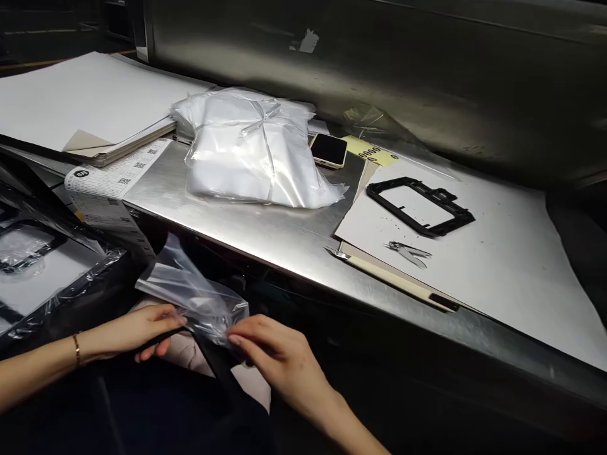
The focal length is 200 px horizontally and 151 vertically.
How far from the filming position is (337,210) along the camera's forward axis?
0.369 metres

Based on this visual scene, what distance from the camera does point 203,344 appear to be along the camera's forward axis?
0.696 feet

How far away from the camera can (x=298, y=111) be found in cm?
44.9

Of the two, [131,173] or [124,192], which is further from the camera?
[131,173]

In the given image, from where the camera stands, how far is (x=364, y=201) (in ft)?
1.367

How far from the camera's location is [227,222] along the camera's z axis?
9.98 inches

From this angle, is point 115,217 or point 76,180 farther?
point 115,217

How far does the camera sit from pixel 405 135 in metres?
0.661

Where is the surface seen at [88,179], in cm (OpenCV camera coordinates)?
(-26.9, -8.7, 17.5)

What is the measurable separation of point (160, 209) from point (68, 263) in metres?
0.340

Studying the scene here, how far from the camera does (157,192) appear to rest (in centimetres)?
22.2

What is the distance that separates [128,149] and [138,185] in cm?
8.4

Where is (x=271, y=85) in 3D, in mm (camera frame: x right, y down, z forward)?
(-71, -479, 517)

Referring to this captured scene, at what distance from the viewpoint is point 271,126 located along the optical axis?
14.02 inches

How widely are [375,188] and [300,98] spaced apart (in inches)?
14.70

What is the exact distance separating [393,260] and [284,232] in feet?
0.482

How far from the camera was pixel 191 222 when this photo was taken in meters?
0.226

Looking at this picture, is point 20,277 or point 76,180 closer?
point 76,180

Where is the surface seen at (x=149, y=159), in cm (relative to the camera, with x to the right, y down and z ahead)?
(-22.6, -14.6, 24.9)

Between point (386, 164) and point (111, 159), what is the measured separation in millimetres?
535

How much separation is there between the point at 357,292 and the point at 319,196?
0.569 ft
